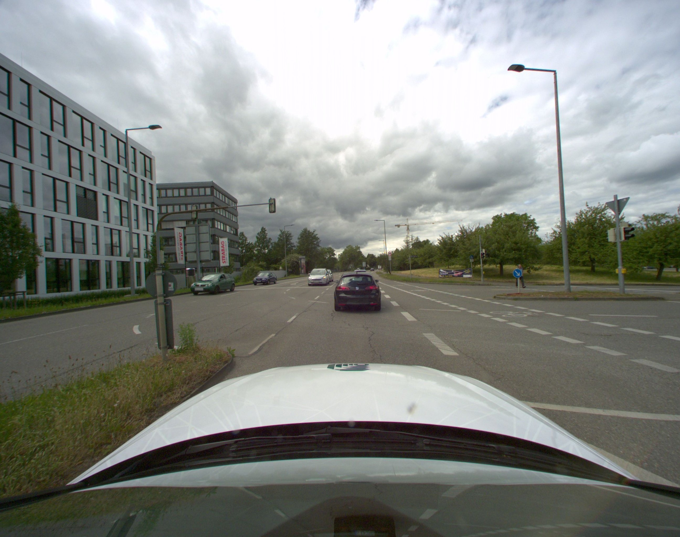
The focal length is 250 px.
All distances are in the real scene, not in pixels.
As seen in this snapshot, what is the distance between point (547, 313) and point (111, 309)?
57.2ft

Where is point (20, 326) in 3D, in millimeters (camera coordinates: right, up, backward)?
(-10440, -1900, -8189)

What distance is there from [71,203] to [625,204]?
1570 inches

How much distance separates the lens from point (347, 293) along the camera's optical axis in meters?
8.69

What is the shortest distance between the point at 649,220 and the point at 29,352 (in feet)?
128

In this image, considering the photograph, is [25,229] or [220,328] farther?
[25,229]

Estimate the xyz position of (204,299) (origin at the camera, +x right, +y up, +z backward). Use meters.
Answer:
(-8.27, -1.91, -15.02)

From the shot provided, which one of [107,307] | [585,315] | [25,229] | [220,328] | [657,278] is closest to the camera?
[220,328]

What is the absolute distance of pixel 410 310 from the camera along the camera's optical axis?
9432 millimetres

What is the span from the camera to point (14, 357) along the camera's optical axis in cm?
506

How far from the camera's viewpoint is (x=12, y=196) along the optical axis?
64.2ft

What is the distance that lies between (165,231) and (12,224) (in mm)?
41709

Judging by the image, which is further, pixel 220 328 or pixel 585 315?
pixel 585 315

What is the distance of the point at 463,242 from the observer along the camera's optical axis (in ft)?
112

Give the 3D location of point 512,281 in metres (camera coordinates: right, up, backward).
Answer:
(16.55, -1.43, -25.06)

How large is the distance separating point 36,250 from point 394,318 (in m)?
22.1

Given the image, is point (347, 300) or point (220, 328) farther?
point (347, 300)

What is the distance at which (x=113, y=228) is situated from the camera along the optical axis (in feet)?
91.9

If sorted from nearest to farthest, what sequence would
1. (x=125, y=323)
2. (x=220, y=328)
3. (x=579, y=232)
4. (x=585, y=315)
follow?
(x=220, y=328), (x=585, y=315), (x=125, y=323), (x=579, y=232)

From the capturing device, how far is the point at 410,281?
27.3m

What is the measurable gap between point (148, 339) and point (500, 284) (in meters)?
25.2

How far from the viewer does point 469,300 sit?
11629 mm

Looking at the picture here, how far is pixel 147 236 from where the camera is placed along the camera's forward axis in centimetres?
3301
